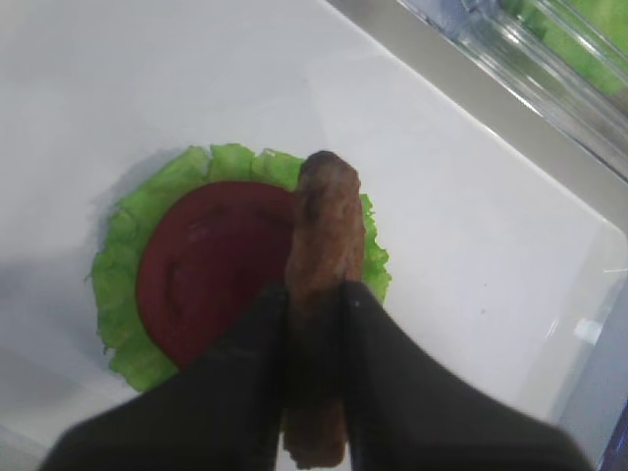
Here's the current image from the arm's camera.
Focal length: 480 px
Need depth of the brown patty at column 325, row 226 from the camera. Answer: 11.5 cm.
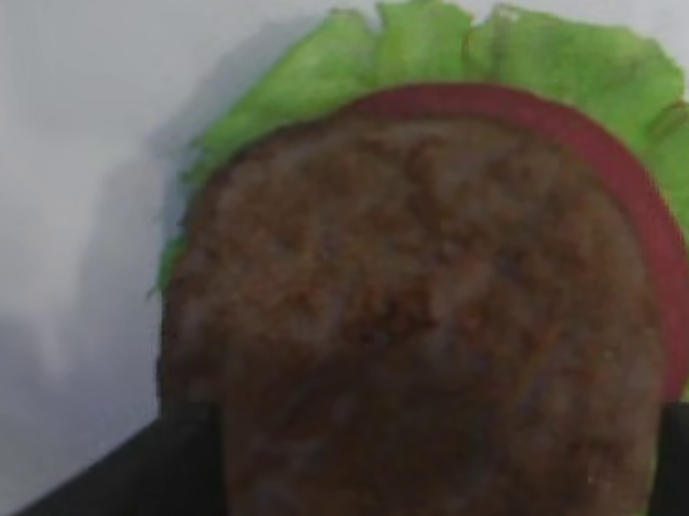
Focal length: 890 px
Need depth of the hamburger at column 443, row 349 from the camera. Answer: 14.9 cm.
